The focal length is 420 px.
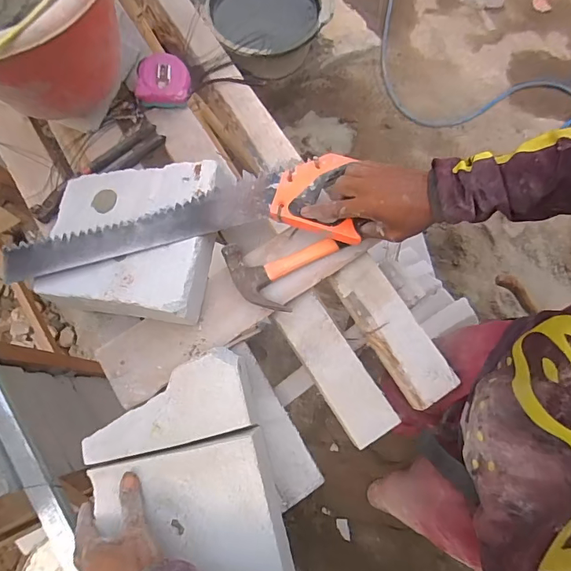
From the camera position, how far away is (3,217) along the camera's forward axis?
1.976m

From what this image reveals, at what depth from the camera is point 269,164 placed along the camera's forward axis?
660 millimetres

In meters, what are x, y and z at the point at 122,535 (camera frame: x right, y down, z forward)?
(-0.166, 0.255, 0.430)

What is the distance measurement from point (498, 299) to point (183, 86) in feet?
4.433

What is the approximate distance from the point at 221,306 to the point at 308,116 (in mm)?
1996

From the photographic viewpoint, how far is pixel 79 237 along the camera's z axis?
0.530 metres

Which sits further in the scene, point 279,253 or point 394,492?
point 394,492

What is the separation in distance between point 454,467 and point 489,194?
1.061ft

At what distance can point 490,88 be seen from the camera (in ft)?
7.906

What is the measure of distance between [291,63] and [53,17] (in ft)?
6.205

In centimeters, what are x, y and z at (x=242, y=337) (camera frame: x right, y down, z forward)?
(-6.0, 7.2, 58.4)

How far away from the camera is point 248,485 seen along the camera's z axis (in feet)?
1.564

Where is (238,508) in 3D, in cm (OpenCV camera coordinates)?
(-5.2, 25.0, 47.5)

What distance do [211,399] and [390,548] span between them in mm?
1081

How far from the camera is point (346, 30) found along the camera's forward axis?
237.1 cm

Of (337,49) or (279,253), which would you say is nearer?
(279,253)

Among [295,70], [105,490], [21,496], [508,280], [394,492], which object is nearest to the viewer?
[105,490]

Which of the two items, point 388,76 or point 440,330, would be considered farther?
point 388,76

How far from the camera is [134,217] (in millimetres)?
556

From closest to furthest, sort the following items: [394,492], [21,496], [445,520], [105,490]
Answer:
1. [105,490]
2. [445,520]
3. [21,496]
4. [394,492]

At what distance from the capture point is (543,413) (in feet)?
0.968

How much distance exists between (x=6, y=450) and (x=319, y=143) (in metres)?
2.053

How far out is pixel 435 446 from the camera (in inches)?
22.55
